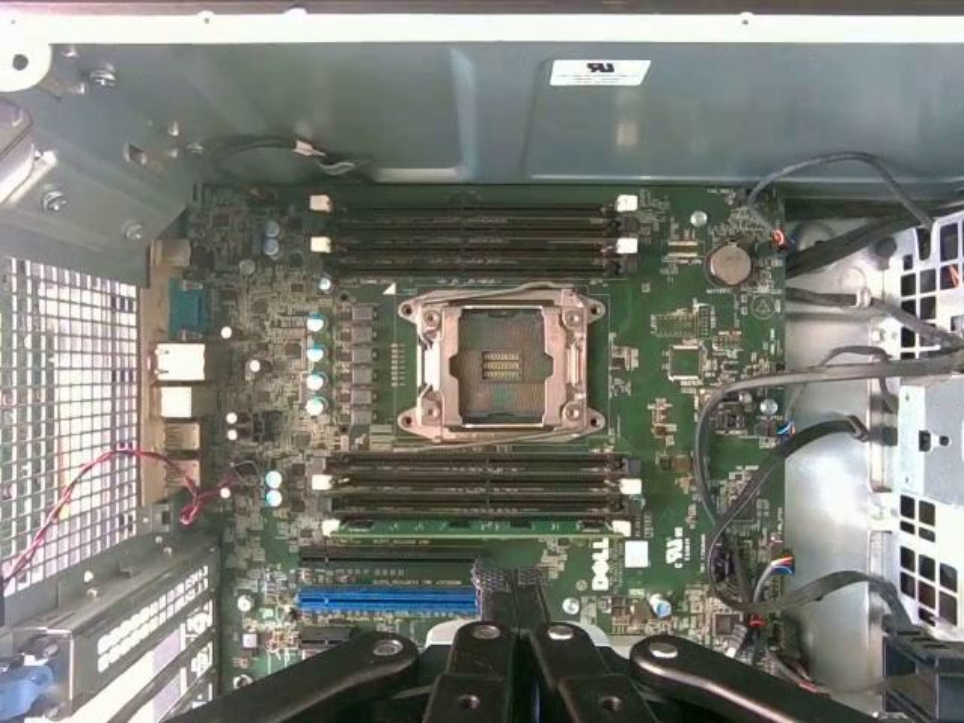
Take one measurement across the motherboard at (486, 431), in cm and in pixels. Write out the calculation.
True size ~ 26.2 cm
Edge pixels: (164, 439), (693, 427)
Size in pixels = sqrt((693 - 164)**2 + (439 - 427)**2) = 529 px
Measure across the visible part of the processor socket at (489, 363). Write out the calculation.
True size ~ 8.3 cm
Edge pixels: (419, 363), (586, 363)
Size in pixels = 586 - 419 = 167 px
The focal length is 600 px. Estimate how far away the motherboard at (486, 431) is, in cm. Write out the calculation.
Depth = focal length * true size / size in pixels = 600 * 26.2 / 529 = 29.7 cm
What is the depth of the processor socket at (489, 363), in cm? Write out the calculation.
Depth = focal length * true size / size in pixels = 600 * 8.3 / 167 = 29.8 cm
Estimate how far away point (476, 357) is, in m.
0.299
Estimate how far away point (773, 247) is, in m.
0.298
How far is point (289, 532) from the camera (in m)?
0.302
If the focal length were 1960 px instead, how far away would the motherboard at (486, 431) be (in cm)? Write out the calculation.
Depth = focal length * true size / size in pixels = 1960 * 26.2 / 529 = 97.1 cm
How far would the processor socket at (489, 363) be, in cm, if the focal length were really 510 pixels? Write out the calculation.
Depth = focal length * true size / size in pixels = 510 * 8.3 / 167 = 25.3 cm
